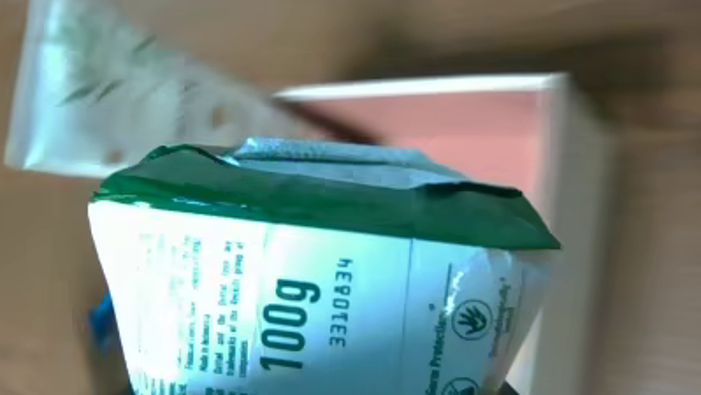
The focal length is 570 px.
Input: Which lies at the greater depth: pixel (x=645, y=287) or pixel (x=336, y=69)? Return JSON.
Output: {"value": "pixel (x=336, y=69)"}
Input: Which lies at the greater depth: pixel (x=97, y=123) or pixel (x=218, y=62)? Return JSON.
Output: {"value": "pixel (x=218, y=62)"}
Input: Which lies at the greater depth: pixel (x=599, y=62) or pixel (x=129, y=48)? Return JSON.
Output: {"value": "pixel (x=599, y=62)"}
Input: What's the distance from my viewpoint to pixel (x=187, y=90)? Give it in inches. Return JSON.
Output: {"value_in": 10.4}
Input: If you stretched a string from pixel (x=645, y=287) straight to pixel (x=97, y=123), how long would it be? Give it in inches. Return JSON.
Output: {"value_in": 9.8}
